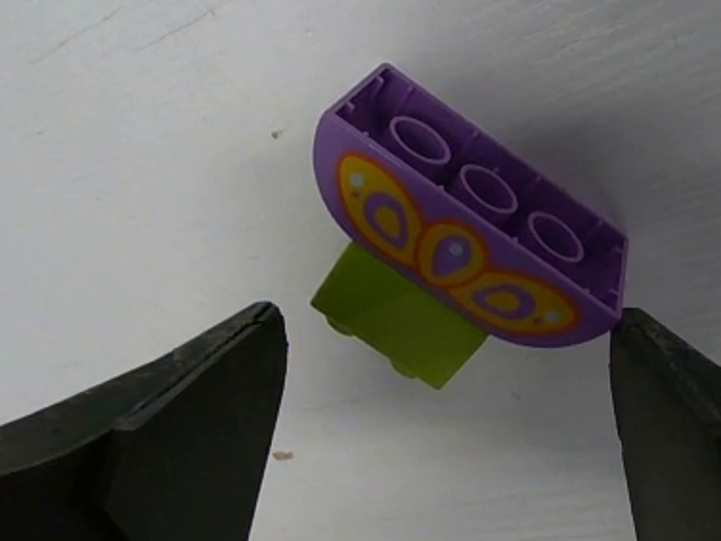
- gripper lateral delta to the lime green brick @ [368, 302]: left: 15 mm
